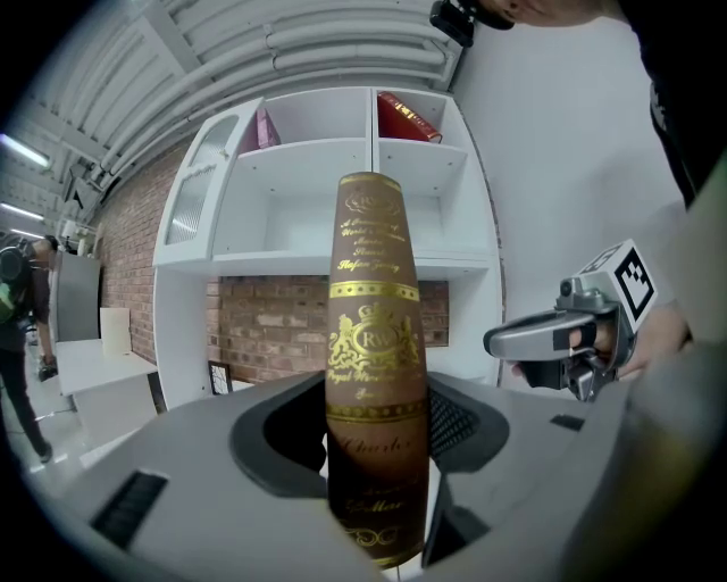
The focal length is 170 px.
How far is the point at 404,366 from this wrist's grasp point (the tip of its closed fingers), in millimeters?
35

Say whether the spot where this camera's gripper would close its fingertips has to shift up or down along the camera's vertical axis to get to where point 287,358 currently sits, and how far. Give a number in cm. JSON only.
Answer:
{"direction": "down", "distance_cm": 22.2}

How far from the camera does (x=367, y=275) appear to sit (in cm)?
9.4

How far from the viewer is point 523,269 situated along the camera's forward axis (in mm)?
545

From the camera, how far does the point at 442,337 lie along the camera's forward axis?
2.073ft

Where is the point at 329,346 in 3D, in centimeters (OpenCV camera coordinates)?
(-2.0, 3.1, 9.0)

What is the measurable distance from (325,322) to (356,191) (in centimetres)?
58.0

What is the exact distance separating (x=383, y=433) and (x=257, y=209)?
0.69m

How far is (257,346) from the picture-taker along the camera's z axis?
62.5 cm

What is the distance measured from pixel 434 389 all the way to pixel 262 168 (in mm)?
665

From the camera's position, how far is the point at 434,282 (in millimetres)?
645

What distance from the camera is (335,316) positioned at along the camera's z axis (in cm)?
9.2

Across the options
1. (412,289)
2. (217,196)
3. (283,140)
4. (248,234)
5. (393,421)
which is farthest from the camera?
(283,140)

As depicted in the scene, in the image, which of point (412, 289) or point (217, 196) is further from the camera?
point (217, 196)

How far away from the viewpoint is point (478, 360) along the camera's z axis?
0.37 m

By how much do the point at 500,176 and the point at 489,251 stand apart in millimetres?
614

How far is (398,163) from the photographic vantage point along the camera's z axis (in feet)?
1.45

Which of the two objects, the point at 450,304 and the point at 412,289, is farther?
the point at 450,304

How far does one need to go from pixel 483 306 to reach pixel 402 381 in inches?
15.72

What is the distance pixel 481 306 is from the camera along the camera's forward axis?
381 mm

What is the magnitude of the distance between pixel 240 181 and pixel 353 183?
53.6cm

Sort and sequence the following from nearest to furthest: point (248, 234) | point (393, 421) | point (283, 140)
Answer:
point (393, 421) < point (248, 234) < point (283, 140)

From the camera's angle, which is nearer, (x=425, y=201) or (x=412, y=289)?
(x=412, y=289)

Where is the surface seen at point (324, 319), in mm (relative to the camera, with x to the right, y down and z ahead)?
(-160, 115, 638)

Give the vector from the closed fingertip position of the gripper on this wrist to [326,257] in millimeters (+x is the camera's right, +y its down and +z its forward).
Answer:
(-92, -122, 244)

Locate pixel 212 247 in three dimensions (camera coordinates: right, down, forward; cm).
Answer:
(-38.7, -10.8, 34.3)

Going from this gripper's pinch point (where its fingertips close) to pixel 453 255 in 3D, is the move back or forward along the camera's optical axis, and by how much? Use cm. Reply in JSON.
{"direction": "forward", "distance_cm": 23.1}
